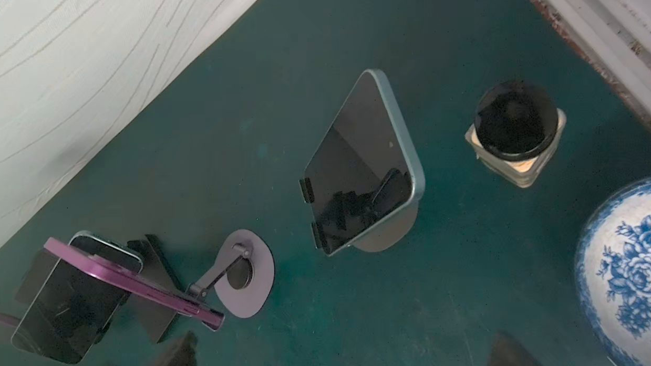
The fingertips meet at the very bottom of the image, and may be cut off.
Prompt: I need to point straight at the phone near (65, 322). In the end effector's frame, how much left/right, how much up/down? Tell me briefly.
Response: You'd move 28.9 cm to the left and 23.1 cm down.

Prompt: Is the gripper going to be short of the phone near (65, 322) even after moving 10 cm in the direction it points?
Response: Yes.

